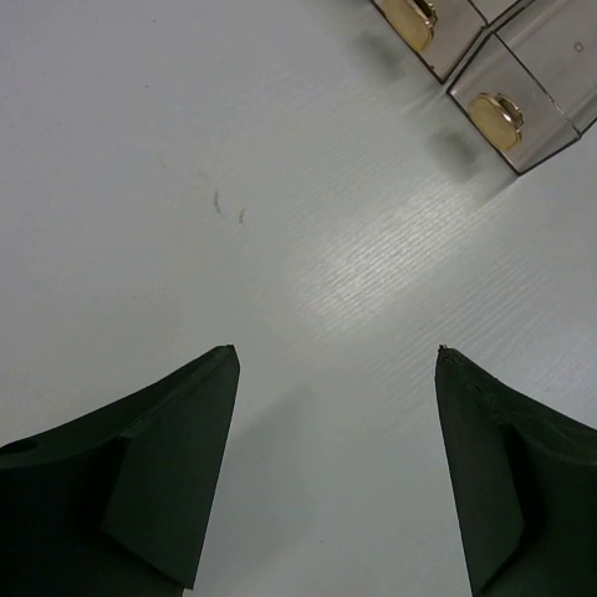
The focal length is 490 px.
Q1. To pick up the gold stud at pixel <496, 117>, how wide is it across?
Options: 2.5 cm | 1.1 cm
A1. 2.5 cm

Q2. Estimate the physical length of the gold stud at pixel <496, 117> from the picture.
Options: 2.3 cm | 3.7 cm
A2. 3.7 cm

